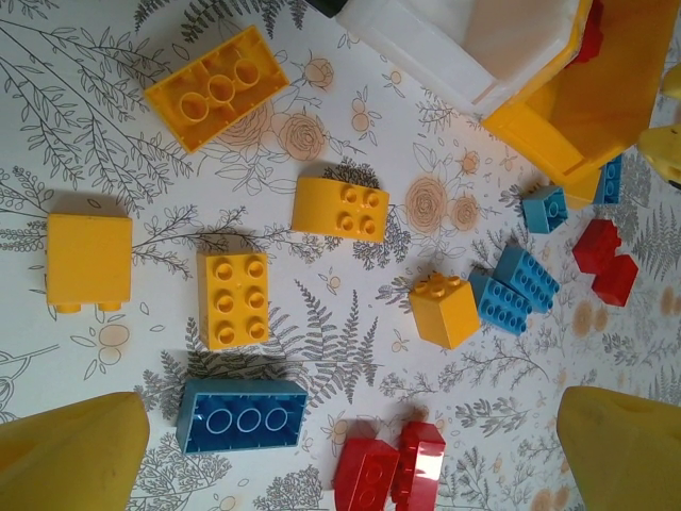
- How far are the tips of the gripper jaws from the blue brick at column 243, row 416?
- Approximately 0.147 metres.
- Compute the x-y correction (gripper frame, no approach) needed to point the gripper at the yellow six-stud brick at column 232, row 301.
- Left: 0.058 metres, down: 0.038 metres.
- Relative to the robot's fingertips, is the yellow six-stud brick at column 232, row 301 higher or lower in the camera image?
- Higher.
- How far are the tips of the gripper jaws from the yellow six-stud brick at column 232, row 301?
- Approximately 0.126 metres.
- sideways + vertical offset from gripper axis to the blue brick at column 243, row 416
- Left: 0.056 metres, down: 0.101 metres.
